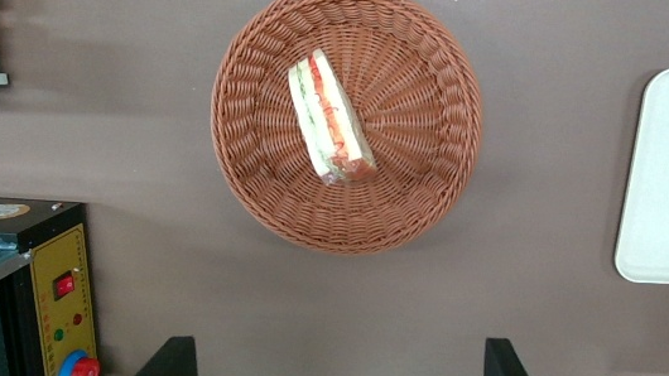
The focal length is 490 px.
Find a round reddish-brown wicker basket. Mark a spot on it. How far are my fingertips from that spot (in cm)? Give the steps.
Where the fingertips would meet: at (344, 345), depth ≈ 16.3 cm
Round reddish-brown wicker basket: at (407, 77), depth ≈ 55.5 cm
Ahead = object depth − fingertip depth = 55.5 − 16.3 = 39.2 cm
Right of the fingertips ≈ 4.2 cm
Down from the fingertips ≈ -17.8 cm
Distance = √(ahead² + right² + down²) = √(39.2² + 4.2² + (-17.8)²) = 43.3 cm
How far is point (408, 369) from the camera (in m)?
0.67
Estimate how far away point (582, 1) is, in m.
0.54
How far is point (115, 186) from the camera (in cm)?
60.9
